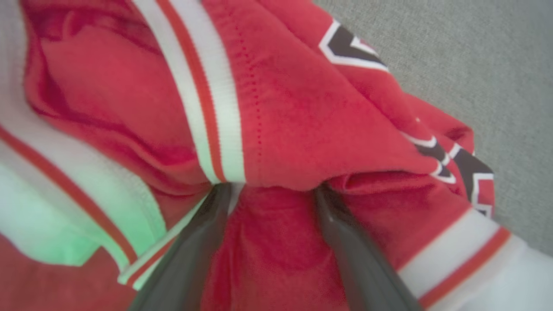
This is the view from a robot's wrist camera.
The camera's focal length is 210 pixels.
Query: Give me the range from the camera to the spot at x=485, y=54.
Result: 4.4 inches.
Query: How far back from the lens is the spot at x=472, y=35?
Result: 4.3 inches.
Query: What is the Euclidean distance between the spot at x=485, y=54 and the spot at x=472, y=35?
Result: 0.5 inches.
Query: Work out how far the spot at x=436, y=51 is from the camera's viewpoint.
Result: 4.1 inches.
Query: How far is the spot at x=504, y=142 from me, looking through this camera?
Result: 4.4 inches.
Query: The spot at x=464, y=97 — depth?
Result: 4.2 inches.
